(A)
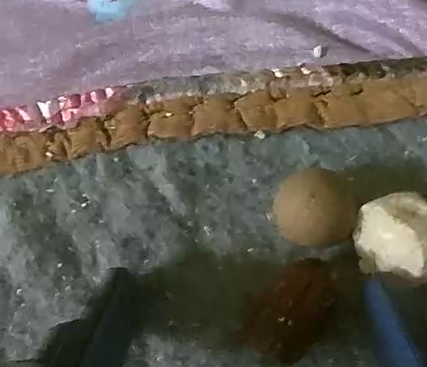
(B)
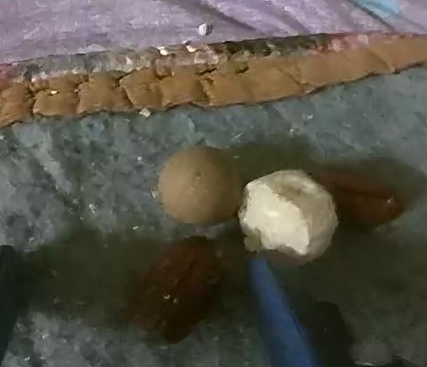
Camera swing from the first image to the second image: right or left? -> right
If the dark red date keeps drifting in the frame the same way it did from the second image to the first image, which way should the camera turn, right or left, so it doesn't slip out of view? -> right
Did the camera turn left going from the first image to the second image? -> no
